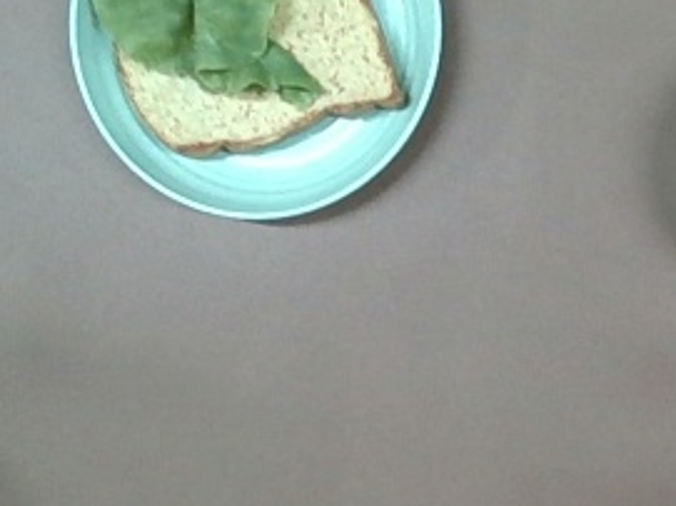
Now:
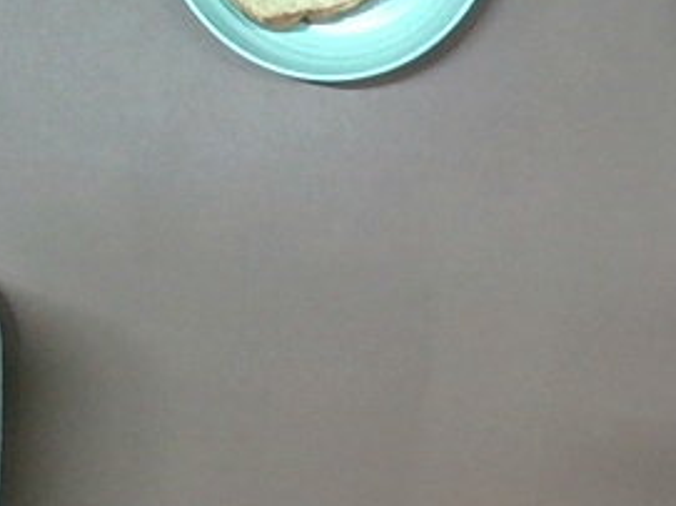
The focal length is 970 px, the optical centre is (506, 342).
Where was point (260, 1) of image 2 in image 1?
[175, 127]
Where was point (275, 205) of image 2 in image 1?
[177, 342]
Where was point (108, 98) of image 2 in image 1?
[10, 213]
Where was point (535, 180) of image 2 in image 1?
[459, 340]
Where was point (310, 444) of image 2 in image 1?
out of view
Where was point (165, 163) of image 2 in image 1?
[65, 287]
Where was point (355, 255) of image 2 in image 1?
[259, 403]
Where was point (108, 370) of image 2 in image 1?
out of view
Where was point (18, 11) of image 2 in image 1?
out of view
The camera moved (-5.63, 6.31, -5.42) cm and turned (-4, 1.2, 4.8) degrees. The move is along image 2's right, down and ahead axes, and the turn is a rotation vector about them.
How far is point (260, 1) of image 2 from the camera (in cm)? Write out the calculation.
In image 1: (175, 127)
Lens distortion: small
Corrected for the turn = (175, 127) rotated by (4, -1.2, -4.8) degrees = (126, 83)
Shift in x = 126 − 260 = -134 px
Pixels from centre = 126 − 506 = -380 px
Depth = (focal length × move right − pixels from centre × move ahead) ÷ shift = (970 × (-5.63) − (-380) × (-5.42)) ÷ (-134) = (-5461.1 − 2059.6) ÷ (-134) = -7520.7 ÷ (-134) = 56.1 cm
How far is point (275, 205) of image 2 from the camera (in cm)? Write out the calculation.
In image 1: (177, 342)
Lens distortion: small
Corrected for the turn = (177, 342) rotated by (4, -1.2, -4.8) degrees = (152, 303)
Shift in x = 152 − 275 = -123 px
Pixels from centre = 152 − 506 = -354 px
Depth = (focal length × move right − pixels from centre × move ahead) ÷ shift = (970 × (-5.63) − (-354) × (-5.42)) ÷ (-123) = (-5461.1 − 1918.68) ÷ (-123) = -7379.78 ÷ (-123) = 60.0 cm
